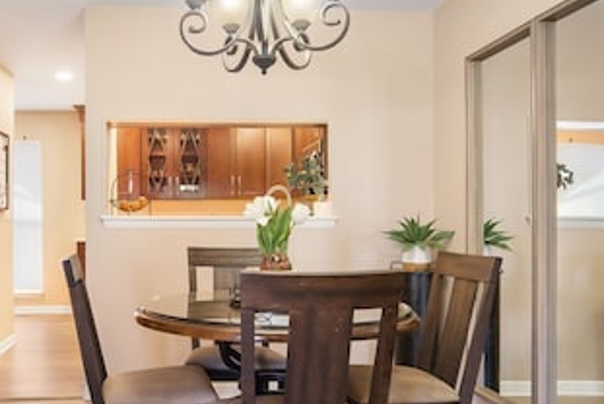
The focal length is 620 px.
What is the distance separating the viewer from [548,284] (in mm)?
3043

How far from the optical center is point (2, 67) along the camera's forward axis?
16.2 feet

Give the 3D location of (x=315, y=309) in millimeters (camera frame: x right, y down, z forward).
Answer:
(27, 285, 1664)

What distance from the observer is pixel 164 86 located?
3.85 m

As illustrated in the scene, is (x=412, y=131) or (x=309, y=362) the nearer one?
(x=309, y=362)

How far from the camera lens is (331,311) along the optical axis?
168cm

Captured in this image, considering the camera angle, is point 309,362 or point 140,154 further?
point 140,154

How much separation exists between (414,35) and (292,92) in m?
0.88

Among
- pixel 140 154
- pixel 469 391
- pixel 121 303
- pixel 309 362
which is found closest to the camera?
pixel 309 362

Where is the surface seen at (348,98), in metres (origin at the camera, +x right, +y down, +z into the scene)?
(0.27, -0.66, 4.13)

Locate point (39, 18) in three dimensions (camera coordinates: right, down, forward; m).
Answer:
(-1.73, -1.21, 3.91)

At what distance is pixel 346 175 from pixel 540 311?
1.49 meters

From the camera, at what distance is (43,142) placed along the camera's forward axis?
710 centimetres

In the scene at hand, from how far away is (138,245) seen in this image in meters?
3.77

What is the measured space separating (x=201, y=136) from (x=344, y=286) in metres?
3.56

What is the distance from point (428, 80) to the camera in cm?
425

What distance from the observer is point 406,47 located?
4235mm

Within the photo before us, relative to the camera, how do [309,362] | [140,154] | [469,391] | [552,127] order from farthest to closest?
[140,154] > [552,127] > [469,391] > [309,362]

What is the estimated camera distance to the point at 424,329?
295cm

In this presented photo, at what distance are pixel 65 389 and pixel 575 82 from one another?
3709mm

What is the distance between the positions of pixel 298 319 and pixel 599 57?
3.23m

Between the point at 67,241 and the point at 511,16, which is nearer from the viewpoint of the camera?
the point at 511,16

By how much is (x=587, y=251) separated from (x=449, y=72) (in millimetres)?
1351
